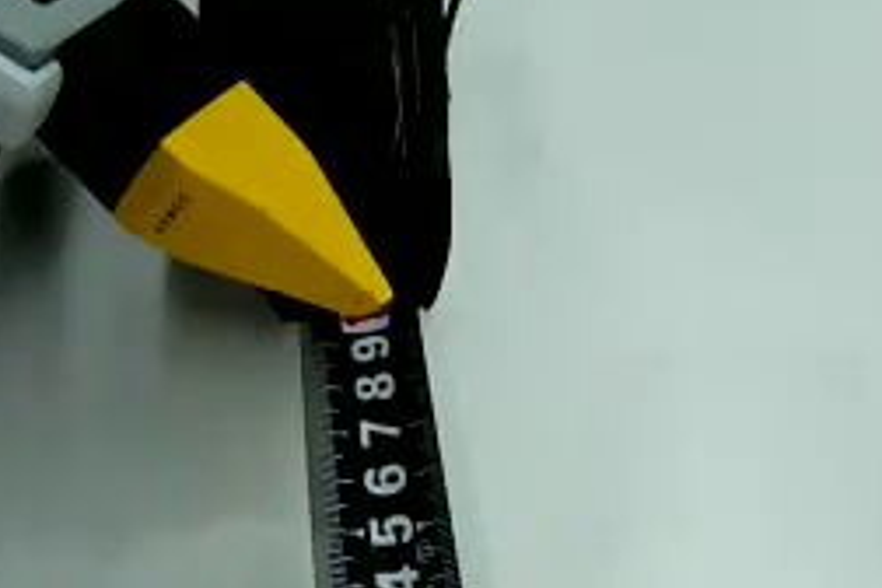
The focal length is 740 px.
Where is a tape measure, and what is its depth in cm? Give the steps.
Location: (390, 582)
Opposite edges: (320, 577), (451, 556)
Size in pixels = √((451 - 320)² + (577 - 556)²) = 133 px
Physical size ≈ 2.3 cm
Depth = focal length · physical size / size in pixels = 740 · 2.3 / 133 = 12.8 cm
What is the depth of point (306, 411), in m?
0.152
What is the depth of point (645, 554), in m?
0.138
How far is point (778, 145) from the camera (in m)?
0.177
